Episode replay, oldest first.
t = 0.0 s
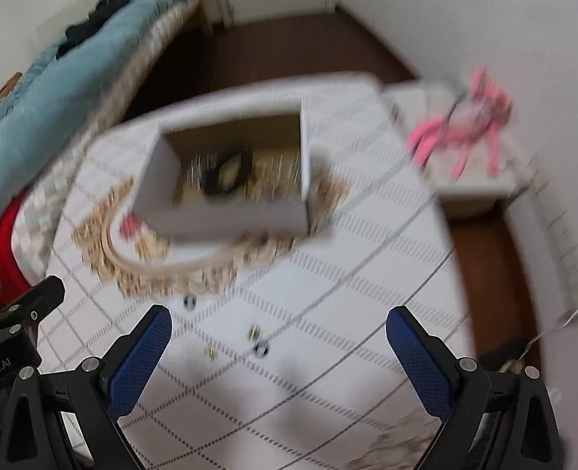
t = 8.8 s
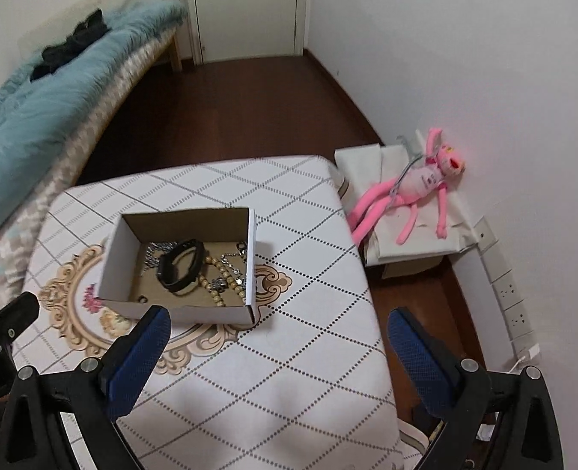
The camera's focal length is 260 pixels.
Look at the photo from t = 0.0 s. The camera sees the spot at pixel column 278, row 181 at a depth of 30.0 cm.
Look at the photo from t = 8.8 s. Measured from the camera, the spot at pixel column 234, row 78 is 158.3 cm away.
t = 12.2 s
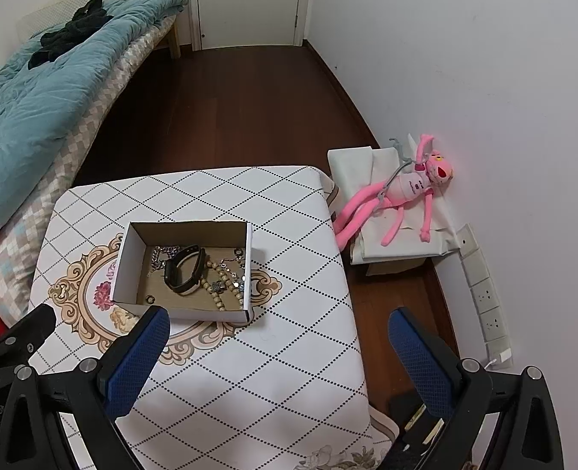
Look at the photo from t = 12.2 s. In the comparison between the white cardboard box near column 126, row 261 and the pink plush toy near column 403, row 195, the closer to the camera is the white cardboard box.
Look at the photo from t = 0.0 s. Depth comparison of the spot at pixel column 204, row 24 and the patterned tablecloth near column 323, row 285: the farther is the spot at pixel column 204, row 24.
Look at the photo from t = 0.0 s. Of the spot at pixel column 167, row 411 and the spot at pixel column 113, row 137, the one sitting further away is the spot at pixel column 113, row 137.
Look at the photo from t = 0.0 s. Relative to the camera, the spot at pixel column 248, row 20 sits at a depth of 161.1 cm.
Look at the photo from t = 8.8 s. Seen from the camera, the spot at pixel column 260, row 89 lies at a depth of 148.5 cm.
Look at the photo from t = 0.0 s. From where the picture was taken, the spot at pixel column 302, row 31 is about 140.6 cm away.
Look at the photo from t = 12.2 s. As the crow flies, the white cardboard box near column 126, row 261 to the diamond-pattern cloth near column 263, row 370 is 23.7 cm.
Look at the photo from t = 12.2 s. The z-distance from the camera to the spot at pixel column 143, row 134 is 113.4 cm.
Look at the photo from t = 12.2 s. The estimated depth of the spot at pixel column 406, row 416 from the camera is 63.4 cm.
